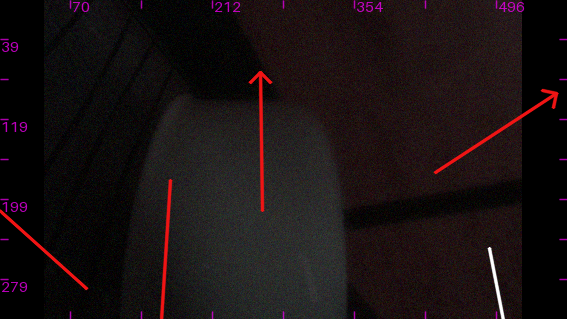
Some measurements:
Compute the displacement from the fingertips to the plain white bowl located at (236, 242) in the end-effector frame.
0.000 m to the left, 0.037 m up, 0.012 m back

